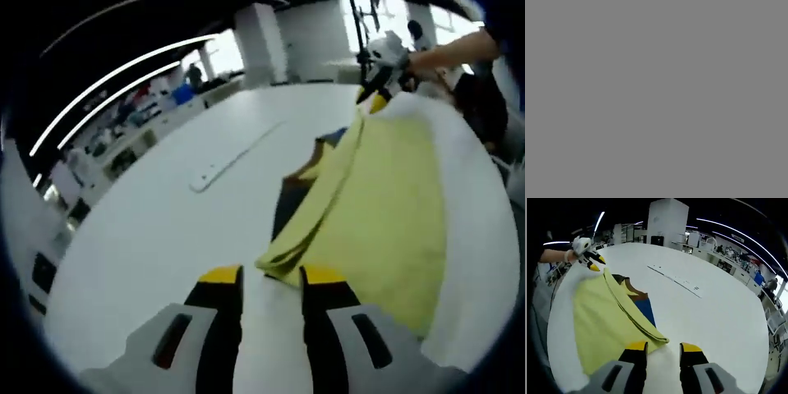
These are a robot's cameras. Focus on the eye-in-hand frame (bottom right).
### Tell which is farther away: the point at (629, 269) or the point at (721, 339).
The point at (629, 269) is the more distant one.

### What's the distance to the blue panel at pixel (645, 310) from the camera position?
19.2 centimetres.

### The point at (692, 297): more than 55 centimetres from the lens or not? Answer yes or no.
no

